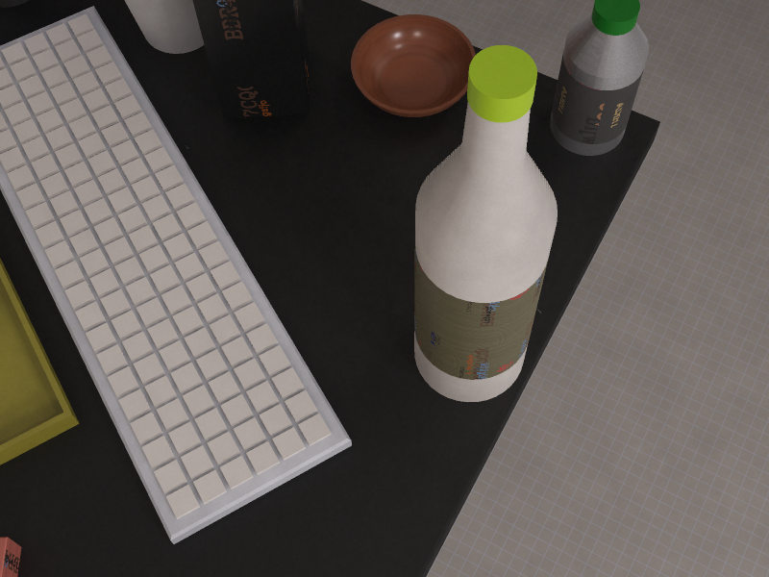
Depth order question: does the bowl at [412, 64] come after the bottle at [599, 78] going away from the camera? Reply YES or NO.
Answer: YES
How far does the camera sit from the keyboard at [152, 283] in inches?
Answer: 29.3 inches
Check whether point [67, 419] lies at a greater depth than point [552, 474]. Reply YES or NO.
Answer: NO
Say whether point [45, 549] is located less than 10 inches from the camera that shot this. Reply YES or NO.
Answer: NO
Depth estimate for point [224, 247], please. (Unit: inches)
Answer: 29.8 inches
camera to point [197, 324] distance pls
(Unit: inches)
Answer: 28.5 inches
How far from the keyboard at [152, 283] is the bottle at [599, 78] in inches?
Answer: 13.5 inches
How far back from the lens is point [305, 375] in inches?
Answer: 27.9 inches
